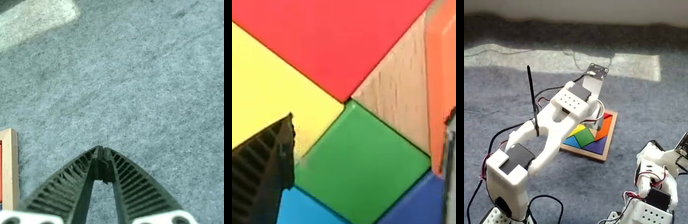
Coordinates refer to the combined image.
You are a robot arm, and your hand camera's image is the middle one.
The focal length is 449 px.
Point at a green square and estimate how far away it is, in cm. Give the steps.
Position in the image: (360, 168)
Edges: (320, 139), (398, 199)
Span in pixels = sqrt((398 - 320)^2 + (199 - 139)^2) = 98 px
Physical span: about 3.5 cm
Depth = focal length * physical span / span in pixels = 449 * 3.5 / 98 = 16.0 cm
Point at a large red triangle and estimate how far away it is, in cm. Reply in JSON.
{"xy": [331, 5], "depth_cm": 13.2}
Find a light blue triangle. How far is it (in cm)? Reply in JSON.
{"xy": [310, 218], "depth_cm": 15.6}
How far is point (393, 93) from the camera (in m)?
0.141
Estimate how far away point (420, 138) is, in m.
0.145
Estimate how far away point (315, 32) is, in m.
0.134
